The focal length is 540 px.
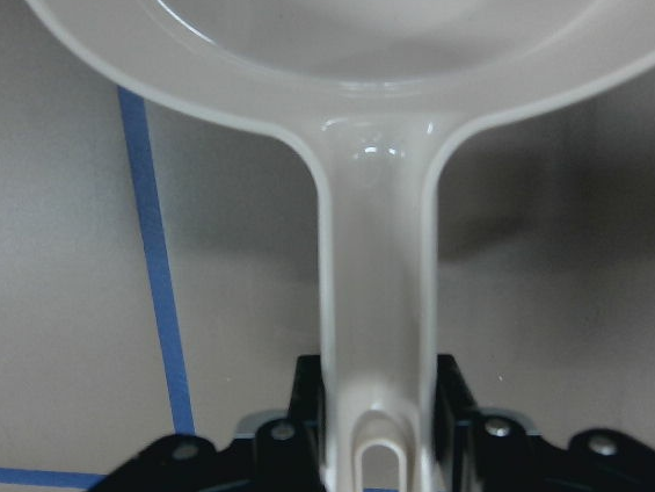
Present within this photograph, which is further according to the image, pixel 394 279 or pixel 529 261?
pixel 529 261

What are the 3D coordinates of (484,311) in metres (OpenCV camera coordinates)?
(0.062, 0.026, 0.212)

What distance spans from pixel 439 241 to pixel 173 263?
4.23 inches

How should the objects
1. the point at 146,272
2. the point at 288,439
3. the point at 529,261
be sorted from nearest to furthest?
1. the point at 288,439
2. the point at 529,261
3. the point at 146,272

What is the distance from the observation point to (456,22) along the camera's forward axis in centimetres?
17.8

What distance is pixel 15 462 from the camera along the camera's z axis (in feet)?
0.880

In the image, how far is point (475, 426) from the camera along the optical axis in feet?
0.365

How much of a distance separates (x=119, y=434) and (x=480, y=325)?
172 mm

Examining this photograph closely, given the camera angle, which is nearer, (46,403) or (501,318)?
(501,318)

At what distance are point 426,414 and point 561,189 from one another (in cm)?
9.9

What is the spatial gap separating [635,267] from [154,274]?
18.8 centimetres

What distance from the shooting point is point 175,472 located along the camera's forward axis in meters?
0.097

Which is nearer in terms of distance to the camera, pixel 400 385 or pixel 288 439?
pixel 288 439

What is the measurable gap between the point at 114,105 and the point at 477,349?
0.558 ft

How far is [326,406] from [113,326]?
0.424 feet

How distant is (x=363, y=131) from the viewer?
15.7 cm

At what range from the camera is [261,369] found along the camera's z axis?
0.233 meters

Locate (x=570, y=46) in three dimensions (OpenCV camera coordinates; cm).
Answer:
(7.7, -6.3, 17.0)

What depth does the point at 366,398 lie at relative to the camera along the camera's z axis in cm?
16.2

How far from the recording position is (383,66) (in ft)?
0.607

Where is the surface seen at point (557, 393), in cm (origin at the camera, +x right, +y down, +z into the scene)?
(9.4, 6.0, 21.9)

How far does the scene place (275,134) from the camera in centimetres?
15.7

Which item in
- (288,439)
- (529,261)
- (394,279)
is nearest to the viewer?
(288,439)
